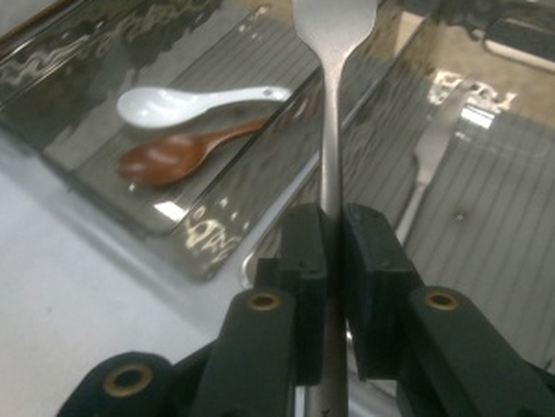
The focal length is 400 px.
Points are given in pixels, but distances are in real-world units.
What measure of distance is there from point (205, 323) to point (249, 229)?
0.066 m

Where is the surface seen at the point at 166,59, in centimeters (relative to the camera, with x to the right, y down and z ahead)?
(-9.4, -12.6, 34.4)

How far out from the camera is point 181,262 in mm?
233

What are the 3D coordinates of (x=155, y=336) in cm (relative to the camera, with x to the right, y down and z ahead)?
(-7.4, 7.8, 24.8)

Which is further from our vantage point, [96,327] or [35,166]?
[35,166]

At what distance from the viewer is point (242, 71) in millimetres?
351

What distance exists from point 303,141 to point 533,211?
162 mm

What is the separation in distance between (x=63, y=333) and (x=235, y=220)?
0.425 feet

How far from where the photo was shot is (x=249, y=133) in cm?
30.5

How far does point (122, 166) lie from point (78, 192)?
43 mm

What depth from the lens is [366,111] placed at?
230 millimetres

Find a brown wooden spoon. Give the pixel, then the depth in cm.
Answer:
(177, 155), 28.7 cm

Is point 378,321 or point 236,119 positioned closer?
point 378,321

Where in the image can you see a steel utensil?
(329,126)

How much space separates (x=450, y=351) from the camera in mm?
56

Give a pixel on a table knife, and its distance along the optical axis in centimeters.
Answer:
[428, 157], 29.0 centimeters

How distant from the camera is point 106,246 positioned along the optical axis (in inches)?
11.12

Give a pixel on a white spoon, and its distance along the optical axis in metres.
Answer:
(181,104), 0.320 metres

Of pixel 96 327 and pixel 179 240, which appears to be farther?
pixel 96 327

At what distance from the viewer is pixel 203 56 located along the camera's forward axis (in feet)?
1.192

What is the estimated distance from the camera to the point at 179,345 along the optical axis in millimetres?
244
